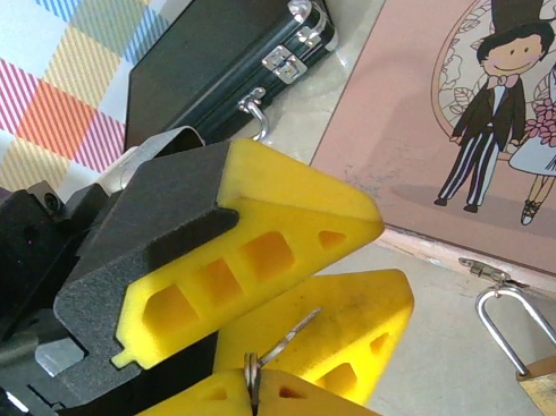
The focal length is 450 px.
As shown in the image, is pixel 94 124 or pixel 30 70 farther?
pixel 94 124

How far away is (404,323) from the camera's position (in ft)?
0.37

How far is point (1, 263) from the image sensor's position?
9.9cm

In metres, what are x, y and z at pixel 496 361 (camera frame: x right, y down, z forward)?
(0.122, 0.086, 0.252)

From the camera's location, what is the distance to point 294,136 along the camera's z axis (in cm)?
44.4

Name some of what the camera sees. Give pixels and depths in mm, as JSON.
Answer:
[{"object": "pink tin", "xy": [423, 126], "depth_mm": 240}, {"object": "key", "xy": [289, 336], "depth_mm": 114}]

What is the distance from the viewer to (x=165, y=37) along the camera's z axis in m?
0.60

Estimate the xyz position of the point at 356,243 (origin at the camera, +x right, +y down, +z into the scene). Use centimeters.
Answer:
(1.7, 0.8, 9.8)

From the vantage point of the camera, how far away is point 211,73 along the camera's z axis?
0.47m

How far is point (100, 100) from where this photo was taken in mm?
676

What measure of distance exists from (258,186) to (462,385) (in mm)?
229

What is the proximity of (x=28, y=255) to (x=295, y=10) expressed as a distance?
362mm

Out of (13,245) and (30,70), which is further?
(30,70)

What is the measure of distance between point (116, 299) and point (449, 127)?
195 mm

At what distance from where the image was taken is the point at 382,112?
0.26 meters

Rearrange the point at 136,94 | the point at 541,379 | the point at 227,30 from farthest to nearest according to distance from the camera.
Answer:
the point at 136,94 > the point at 227,30 > the point at 541,379

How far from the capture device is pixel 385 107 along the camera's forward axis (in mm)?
263
